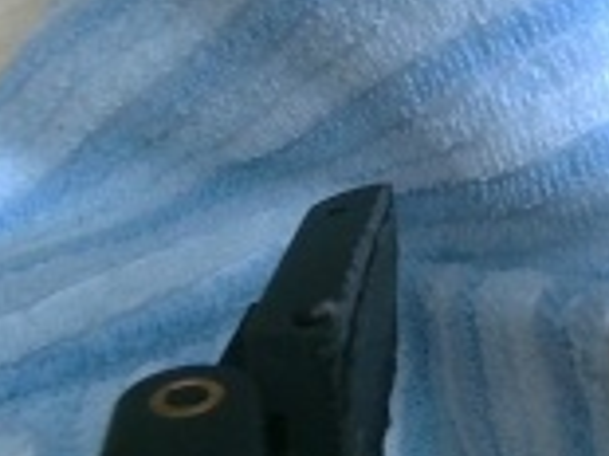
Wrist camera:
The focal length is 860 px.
How far does the camera sit from the point at (257, 233)?
A) 6.5 cm
B) 12.8 cm
Answer: B) 12.8 cm
Straight-line distance, the point at (257, 233) to the point at (528, 108)?
A) 4.4 cm
B) 6.6 cm
C) 9.8 cm
D) 14.6 cm
Answer: A) 4.4 cm
Could you estimate how far the point at (143, 296) is from the camera?
A) 12.3 cm
B) 23.1 cm
Answer: A) 12.3 cm
What's the depth to the point at (104, 308)?
A) 6.5 cm
B) 12.2 cm
Answer: B) 12.2 cm
How much distance lies between the point at (559, 450) and the point at (398, 37), point to point?
A) 1.6 cm
B) 6.0 cm
C) 0.8 cm
D) 3.1 cm
Answer: B) 6.0 cm
Give the depth of the point at (559, 450) relative to the camera.
A) 11.3 cm
B) 4.8 cm
C) 7.4 cm
Answer: A) 11.3 cm
Distance between the point at (143, 296) and the point at (528, 68) please
A) 3.8 cm
B) 6.0 cm
Answer: B) 6.0 cm
